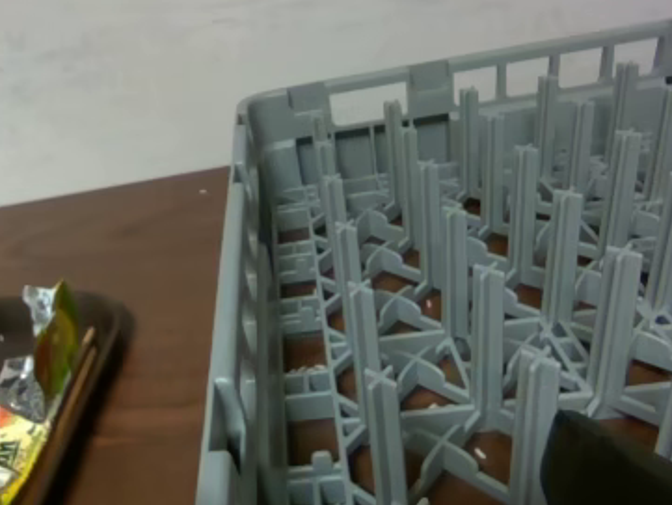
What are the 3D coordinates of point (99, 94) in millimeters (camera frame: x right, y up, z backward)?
(-226, 152, -549)

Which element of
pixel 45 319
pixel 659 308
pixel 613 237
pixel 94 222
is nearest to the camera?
pixel 45 319

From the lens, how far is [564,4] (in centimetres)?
56.9

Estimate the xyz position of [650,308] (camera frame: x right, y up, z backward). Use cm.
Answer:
(15.9, -2.9, -34.1)

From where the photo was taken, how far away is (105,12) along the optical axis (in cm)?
51.4

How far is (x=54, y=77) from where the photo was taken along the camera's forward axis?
21.07 inches

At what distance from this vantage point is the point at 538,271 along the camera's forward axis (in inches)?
15.23

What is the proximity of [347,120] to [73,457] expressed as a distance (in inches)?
13.65

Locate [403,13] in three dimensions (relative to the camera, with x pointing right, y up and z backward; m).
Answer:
(0.058, 0.213, -0.553)

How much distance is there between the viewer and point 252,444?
0.212m

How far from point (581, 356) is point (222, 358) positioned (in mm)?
200

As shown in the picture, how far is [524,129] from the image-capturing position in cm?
46.8

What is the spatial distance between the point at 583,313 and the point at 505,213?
134mm

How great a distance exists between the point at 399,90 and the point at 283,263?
193mm

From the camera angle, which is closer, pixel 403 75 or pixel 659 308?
pixel 659 308

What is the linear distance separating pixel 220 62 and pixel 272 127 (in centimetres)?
12.0

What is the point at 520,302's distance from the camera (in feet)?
1.241

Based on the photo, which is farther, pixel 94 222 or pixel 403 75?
pixel 94 222

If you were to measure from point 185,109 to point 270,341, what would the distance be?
0.338 meters

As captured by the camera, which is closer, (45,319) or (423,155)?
(45,319)

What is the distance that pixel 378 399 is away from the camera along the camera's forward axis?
20.7 centimetres

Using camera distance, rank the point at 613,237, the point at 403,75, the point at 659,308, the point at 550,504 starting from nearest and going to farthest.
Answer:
the point at 550,504, the point at 659,308, the point at 613,237, the point at 403,75

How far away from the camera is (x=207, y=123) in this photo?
1.896ft
